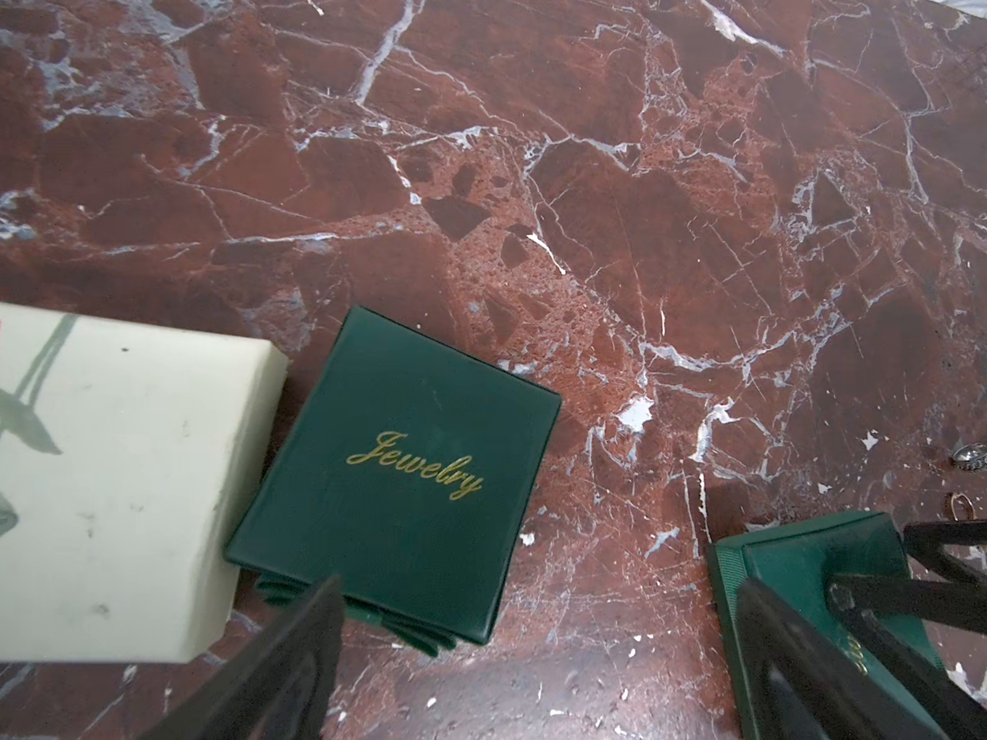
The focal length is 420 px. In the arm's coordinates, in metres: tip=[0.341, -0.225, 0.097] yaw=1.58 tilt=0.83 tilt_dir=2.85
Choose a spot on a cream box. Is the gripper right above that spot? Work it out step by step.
Cream box: pixel (95, 481)
Spot straight below the gripper: (498, 573)
Error right in the picture ≈ -0.115 m
Error up in the picture ≈ 0.027 m
Picture right, in the arm's axes = (cos(yaw), sin(yaw)) = (cos(1.58), sin(1.58)) = (-0.009, 1.000)
Picture up, in the arm's axes = (-sin(yaw), cos(yaw)) = (-1.000, -0.009)
Move = error right × picture right + error up × picture up = -0.115 × (-0.009, 1.000) + 0.027 × (-1.000, -0.009) = (-0.026, -0.115) m
New position = tip + move = (0.341, -0.225) + (-0.026, -0.115) = (0.315, -0.340) m
Length of the move = √((-0.026)² + (-0.115)²) = 0.118 m
Lined up (within 0.02 m)? 0.118 ≥ 0.02, so no
